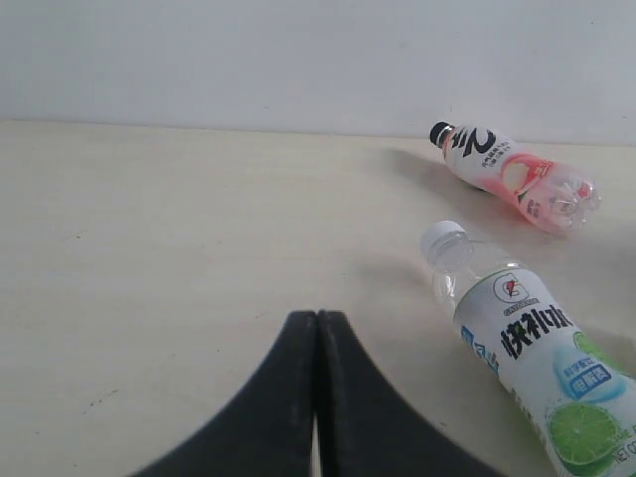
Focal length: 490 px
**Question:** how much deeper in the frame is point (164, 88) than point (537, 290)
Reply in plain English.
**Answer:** 33.8 centimeters farther.

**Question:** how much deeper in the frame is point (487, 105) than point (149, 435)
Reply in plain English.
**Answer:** 38.5 centimeters farther.

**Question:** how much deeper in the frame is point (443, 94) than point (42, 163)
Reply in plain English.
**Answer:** 10.9 centimeters farther.

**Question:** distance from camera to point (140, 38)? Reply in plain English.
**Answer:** It's 59.3 centimeters away.

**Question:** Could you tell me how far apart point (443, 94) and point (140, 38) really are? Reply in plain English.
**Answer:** The distance is about 39.1 centimeters.

